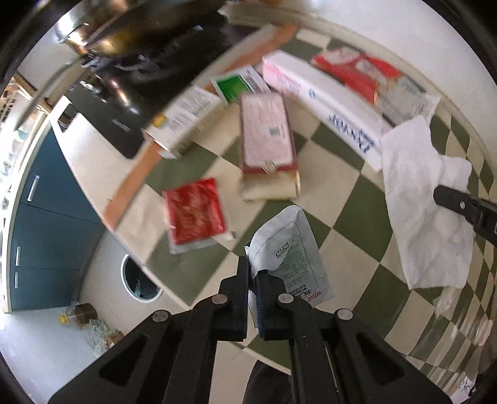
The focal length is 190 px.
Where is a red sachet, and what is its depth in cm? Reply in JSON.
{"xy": [194, 213], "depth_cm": 24.9}
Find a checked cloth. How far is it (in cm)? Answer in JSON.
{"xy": [348, 218], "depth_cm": 22.9}
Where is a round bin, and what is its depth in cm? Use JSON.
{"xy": [140, 283], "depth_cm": 77.9}
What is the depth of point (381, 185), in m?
0.235
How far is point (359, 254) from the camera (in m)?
0.224
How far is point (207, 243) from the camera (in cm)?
24.2
